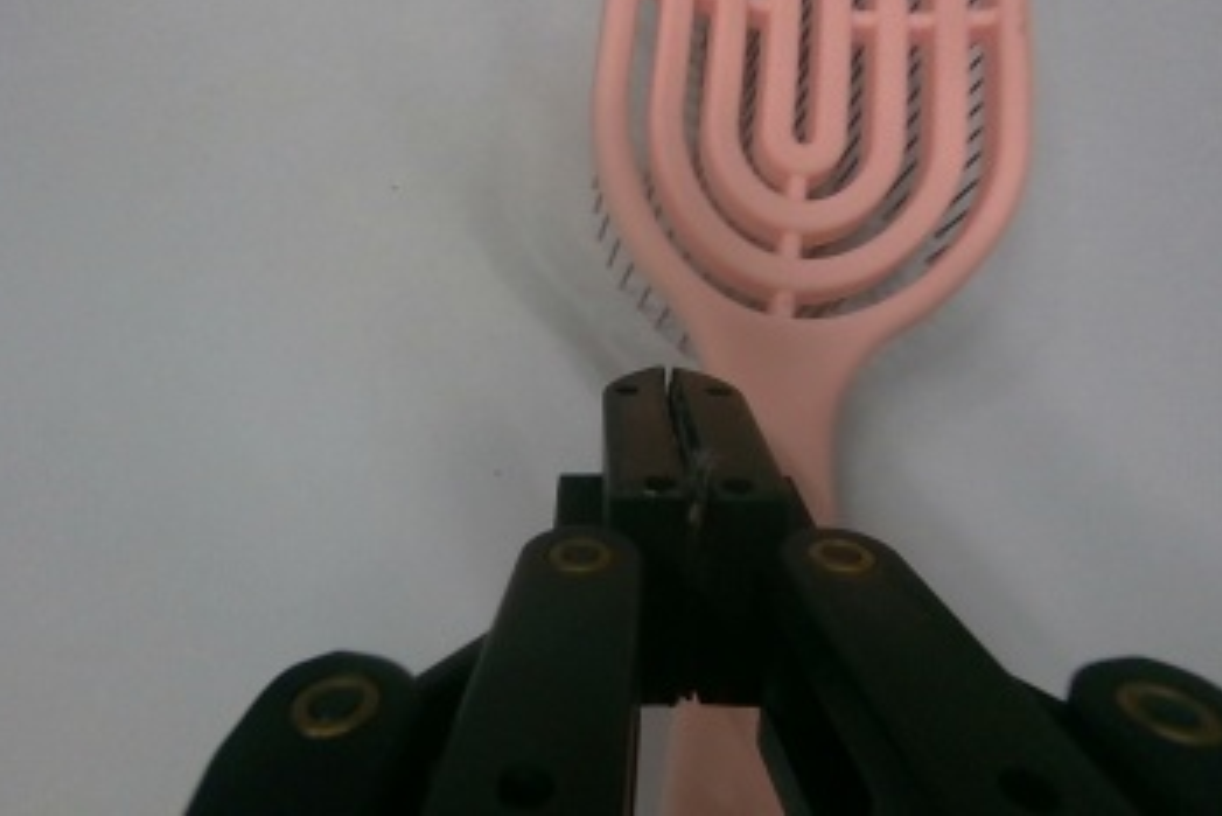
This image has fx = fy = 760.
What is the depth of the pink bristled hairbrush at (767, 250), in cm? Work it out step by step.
Physical span ≈ 6.2 cm
Endpoints: (614, 250), (989, 250)
Span in the image = 989 − 614 = 375 px
Depth = focal length × physical span / span in the image = 760 × 6.2 / 375 = 12.6 cm
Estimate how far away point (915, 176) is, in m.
0.129
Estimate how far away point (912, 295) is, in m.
0.125
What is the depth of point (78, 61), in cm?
16.4
